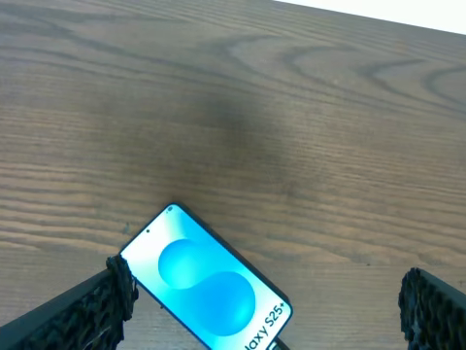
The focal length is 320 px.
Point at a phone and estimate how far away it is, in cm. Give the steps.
Location: (229, 305)
Edges: (177, 318), (237, 252)
Apparent span = √((237 - 177)² + (318 - 252)²) = 89 px
Actual span ≈ 7.7 cm
Distance = focal length × actual span / apparent span = 320 × 7.7 / 89 = 27.7 cm
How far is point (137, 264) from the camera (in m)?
0.28
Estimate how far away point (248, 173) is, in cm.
34.2
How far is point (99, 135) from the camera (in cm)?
32.6
